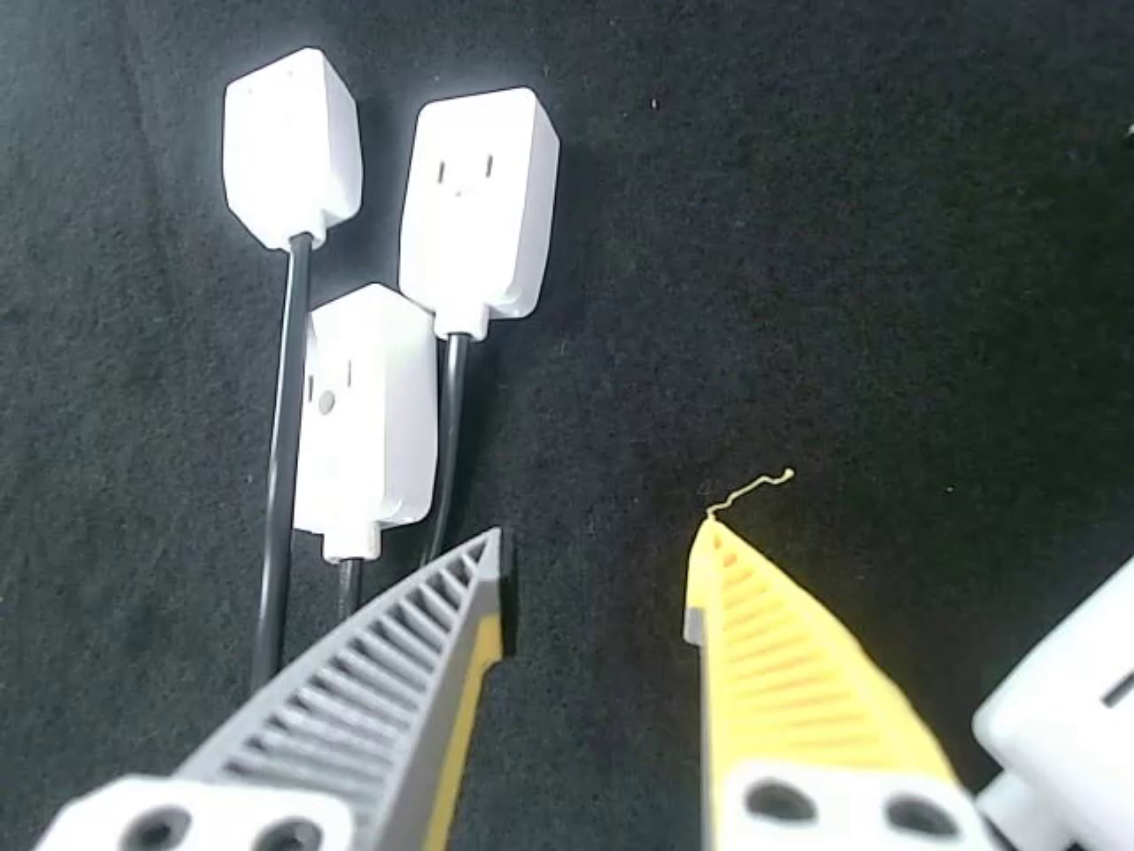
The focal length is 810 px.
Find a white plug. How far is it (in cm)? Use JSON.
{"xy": [486, 149], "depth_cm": 17.6}
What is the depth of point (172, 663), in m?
0.18
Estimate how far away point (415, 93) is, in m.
0.21
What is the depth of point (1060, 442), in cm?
14.2
